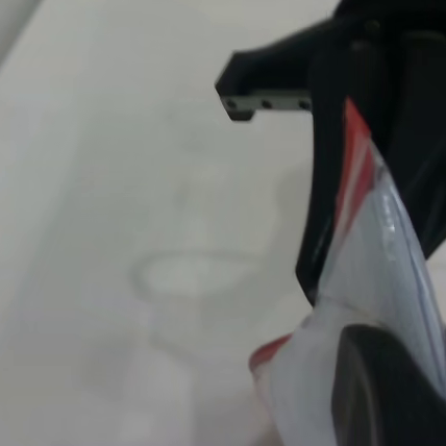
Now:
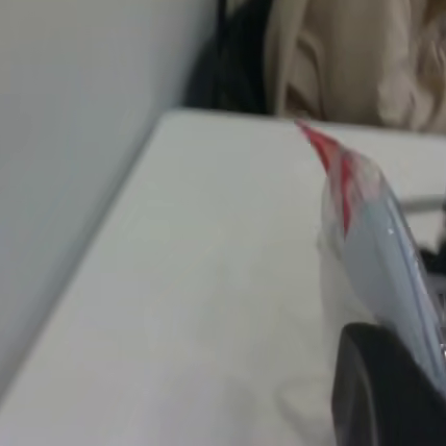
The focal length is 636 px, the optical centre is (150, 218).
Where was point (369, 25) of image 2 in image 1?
out of view
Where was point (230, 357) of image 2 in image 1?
[145, 223]
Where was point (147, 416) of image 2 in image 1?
[50, 289]
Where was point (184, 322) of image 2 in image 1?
[94, 188]
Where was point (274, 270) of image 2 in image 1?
[195, 129]
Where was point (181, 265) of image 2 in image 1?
[91, 126]
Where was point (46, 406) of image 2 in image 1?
out of view
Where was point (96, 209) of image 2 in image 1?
out of view
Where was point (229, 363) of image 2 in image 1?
[144, 229]
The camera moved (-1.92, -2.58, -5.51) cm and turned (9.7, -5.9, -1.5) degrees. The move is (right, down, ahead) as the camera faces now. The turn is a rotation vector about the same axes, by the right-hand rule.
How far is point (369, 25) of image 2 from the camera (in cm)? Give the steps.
In image 1: out of view, so can't triangulate
Depth ≈ 77.5 cm
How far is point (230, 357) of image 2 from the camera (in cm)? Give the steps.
In image 1: (145, 223)
Lens distortion: small
Corrected for the turn = (145, 223) rotated by (-9.7, 5.9, 1.5) degrees = (210, 333)
Shift in y = 333 - 357 = -24 px
Pixels from centre = 333 - 218 = 115 px
Depth = (focal length · move down - pixels from centre · move ahead) / shift = (636 · (-2.58) - 115 · (-5.51)) / (-24) = (-1640.88 - (-633.65)) / (-24) = -1007.23 / (-24) = 42.0 cm
